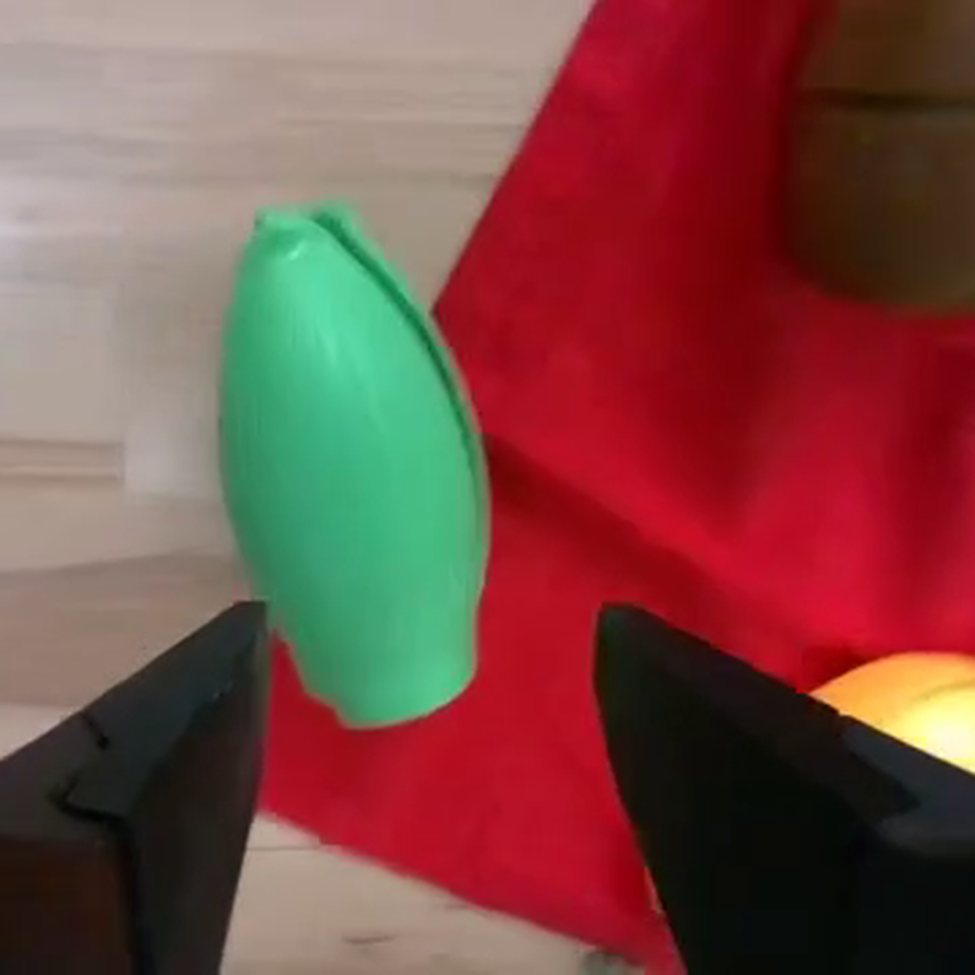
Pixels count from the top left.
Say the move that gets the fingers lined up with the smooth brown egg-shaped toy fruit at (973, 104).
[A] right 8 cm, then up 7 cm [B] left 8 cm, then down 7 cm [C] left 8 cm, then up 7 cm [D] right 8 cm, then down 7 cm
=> A
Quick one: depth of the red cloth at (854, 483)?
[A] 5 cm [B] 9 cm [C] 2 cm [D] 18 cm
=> D
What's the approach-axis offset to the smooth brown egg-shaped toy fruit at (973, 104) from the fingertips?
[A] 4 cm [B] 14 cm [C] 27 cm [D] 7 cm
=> A
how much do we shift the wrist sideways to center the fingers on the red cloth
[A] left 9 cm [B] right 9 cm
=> B
